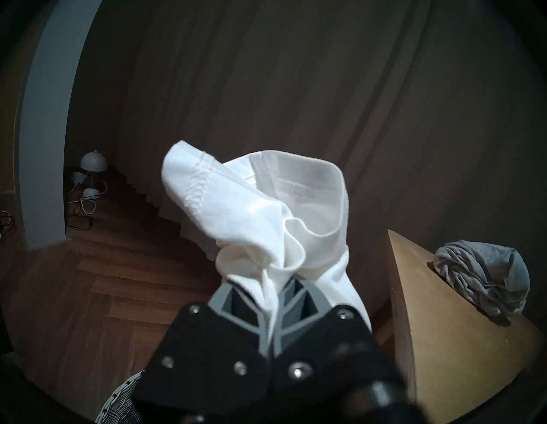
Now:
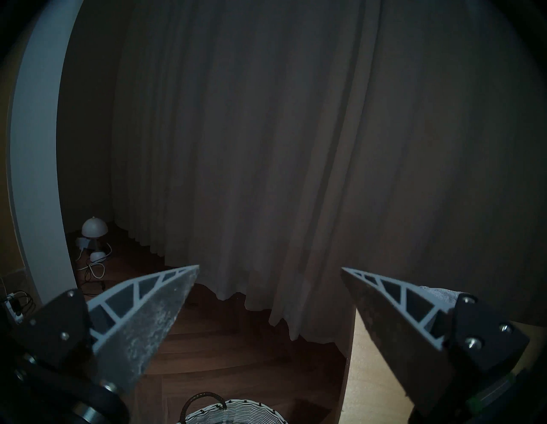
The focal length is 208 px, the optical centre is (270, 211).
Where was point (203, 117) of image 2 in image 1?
[233, 68]
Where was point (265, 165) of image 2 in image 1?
[287, 127]
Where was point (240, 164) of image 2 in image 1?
[261, 122]
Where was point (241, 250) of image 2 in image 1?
hidden
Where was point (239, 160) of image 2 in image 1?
[261, 117]
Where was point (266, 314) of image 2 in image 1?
hidden
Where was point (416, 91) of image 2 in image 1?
[451, 87]
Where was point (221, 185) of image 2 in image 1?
[236, 141]
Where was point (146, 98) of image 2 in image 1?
[176, 42]
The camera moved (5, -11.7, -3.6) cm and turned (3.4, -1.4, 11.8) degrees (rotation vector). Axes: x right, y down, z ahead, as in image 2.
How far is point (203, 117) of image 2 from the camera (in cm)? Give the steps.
Same point in image 1: (233, 68)
Lens distortion: too large to triangulate
Estimated depth ~ 106.9 cm
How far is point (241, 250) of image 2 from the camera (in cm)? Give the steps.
Same point in image 1: hidden, so can't triangulate
Estimated depth ~ 119.5 cm
